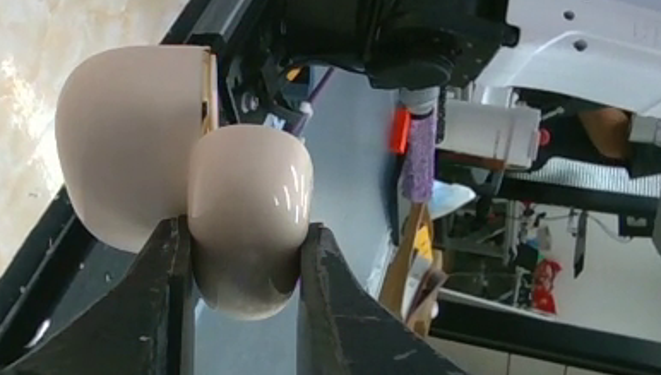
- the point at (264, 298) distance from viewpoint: 0.132 meters.
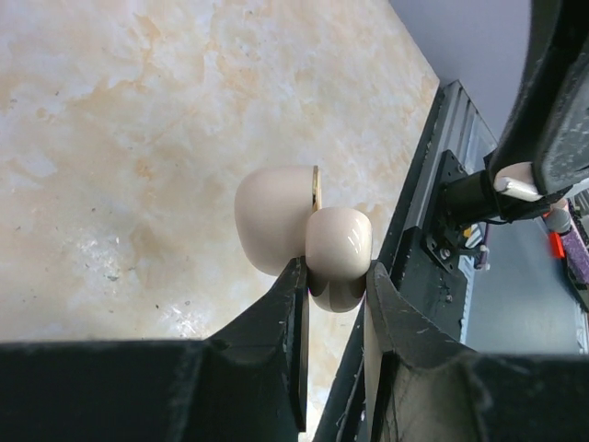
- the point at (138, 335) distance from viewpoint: 0.233 meters.
